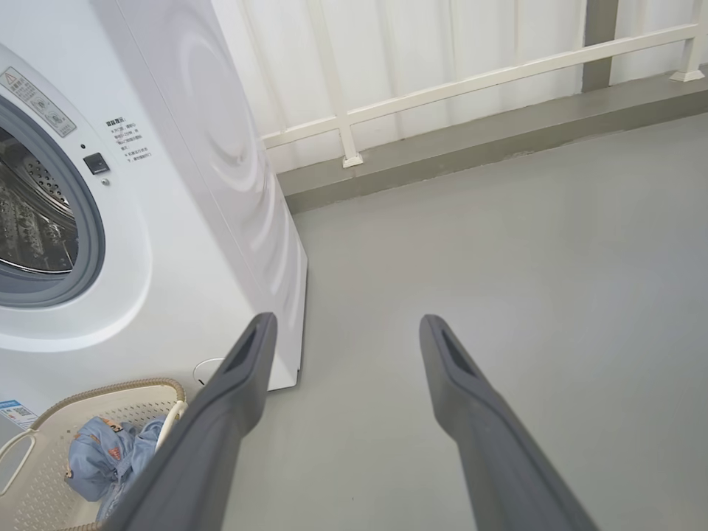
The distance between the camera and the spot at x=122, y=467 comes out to 50.1 centimeters.
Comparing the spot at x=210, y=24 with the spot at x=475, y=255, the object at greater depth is the spot at x=475, y=255.
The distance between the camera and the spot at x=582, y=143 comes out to 108.5 centimeters.
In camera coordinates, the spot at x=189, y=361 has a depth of 56.1 centimeters.
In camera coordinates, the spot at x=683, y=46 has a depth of 106.5 centimeters.
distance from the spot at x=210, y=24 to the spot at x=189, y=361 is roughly 53.4 centimeters
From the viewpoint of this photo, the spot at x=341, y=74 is 110.7 centimeters away.
